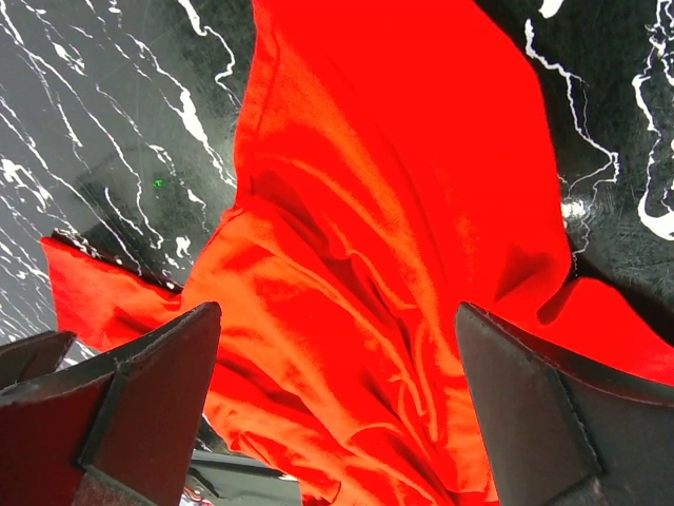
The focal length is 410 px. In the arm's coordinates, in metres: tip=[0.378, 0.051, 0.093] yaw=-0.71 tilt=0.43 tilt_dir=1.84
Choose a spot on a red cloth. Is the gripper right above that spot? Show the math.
Red cloth: pixel (398, 195)
Going straight down, the gripper lands at: (391, 212)
Gap right in the image ~ 0.003 m
Gap up in the image ~ 0.010 m
Image right, in the arm's axes = (cos(yaw), sin(yaw)) = (cos(-0.71), sin(-0.71)) = (0.758, -0.652)
Image up, in the arm's axes = (-sin(yaw), cos(yaw)) = (0.652, 0.758)
Move = gap right * image right + gap up * image up = 0.003 * (0.758, -0.652) + 0.010 * (0.652, 0.758) = (0.009, 0.006) m
Target = tip + move = (0.378, 0.051) + (0.009, 0.006) = (0.387, 0.057) m
Length of the move = sqrt(0.009**2 + 0.006**2) = 0.011 m
Lined up (within 0.02 m)? 0.011 < 0.02, so yes
